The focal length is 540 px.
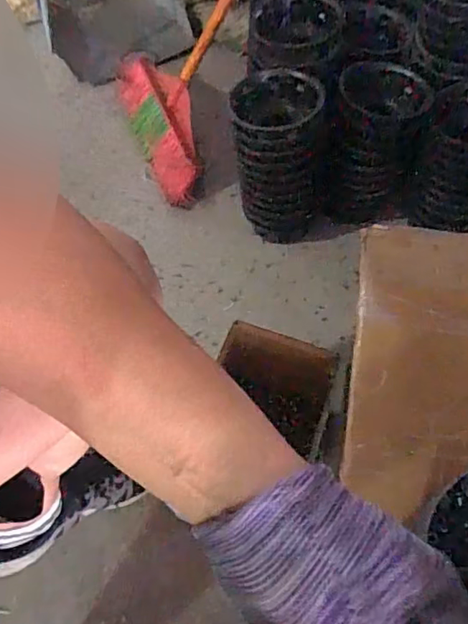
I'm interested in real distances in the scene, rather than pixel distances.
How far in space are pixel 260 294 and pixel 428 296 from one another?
410 mm

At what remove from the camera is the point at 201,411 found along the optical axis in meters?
0.251

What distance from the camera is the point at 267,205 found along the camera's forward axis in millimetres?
890

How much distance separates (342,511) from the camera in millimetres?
225

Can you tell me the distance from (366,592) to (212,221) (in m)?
0.831

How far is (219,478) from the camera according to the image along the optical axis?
245mm

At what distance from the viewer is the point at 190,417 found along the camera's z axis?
251 mm

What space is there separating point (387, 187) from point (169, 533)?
62.2 cm

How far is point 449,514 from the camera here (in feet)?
1.413

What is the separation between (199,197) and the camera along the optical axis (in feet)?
3.273

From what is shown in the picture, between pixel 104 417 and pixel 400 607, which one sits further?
pixel 104 417

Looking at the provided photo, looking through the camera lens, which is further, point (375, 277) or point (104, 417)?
point (375, 277)

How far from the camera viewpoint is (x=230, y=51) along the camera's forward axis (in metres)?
1.264

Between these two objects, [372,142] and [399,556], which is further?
[372,142]

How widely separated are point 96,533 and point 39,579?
91mm

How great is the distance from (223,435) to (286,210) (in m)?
0.693

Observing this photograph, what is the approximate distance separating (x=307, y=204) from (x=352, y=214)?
3.50 inches

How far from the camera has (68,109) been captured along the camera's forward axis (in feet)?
3.991

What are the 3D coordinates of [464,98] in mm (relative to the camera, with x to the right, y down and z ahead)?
(347, -318, 810)

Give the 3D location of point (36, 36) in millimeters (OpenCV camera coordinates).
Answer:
(-457, -641, 1287)

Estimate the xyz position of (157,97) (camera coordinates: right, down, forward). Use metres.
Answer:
(-0.143, -0.407, 1.043)

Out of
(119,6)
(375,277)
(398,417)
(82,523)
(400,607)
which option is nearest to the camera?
(400,607)

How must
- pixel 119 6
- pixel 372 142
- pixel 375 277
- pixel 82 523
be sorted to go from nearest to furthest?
1. pixel 375 277
2. pixel 82 523
3. pixel 372 142
4. pixel 119 6
